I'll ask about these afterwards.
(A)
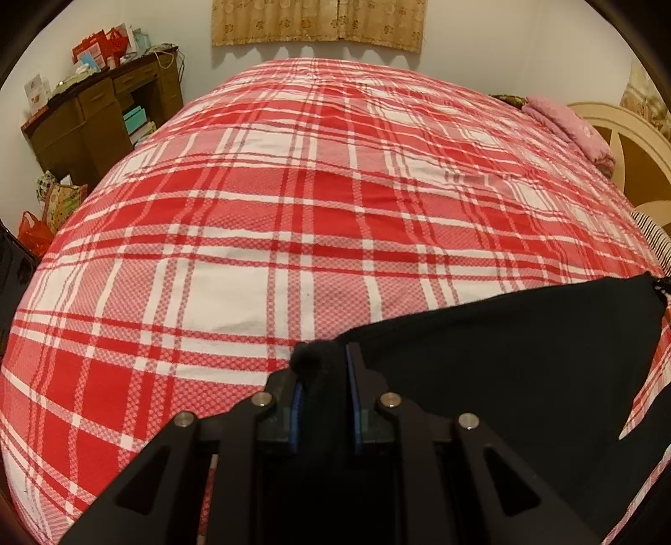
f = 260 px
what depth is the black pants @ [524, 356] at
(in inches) 4.8
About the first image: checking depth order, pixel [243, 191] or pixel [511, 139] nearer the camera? pixel [243, 191]
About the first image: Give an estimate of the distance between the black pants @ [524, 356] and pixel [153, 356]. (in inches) 8.1
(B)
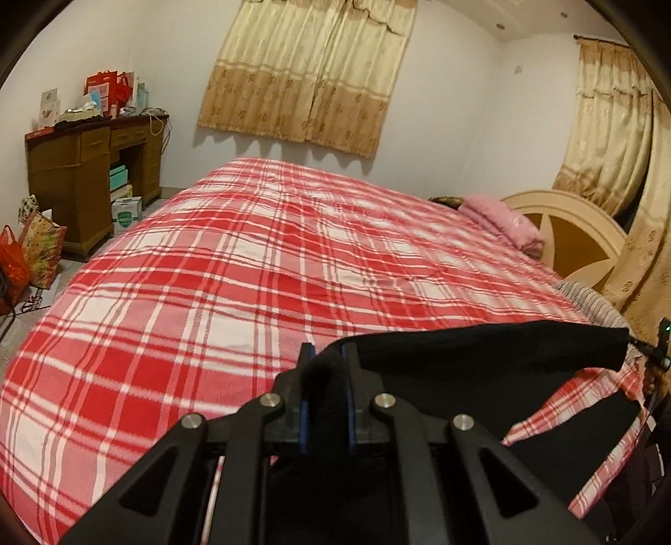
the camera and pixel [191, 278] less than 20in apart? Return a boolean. true
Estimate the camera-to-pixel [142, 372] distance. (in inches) 6.2
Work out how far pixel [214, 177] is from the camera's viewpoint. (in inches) 27.9
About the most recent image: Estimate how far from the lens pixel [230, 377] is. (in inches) 7.5
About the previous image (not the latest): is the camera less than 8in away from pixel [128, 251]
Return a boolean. true
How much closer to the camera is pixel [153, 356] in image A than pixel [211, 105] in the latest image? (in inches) 56.2
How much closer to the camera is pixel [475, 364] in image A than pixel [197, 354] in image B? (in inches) 3.1
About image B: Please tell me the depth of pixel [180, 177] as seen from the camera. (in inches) 73.5
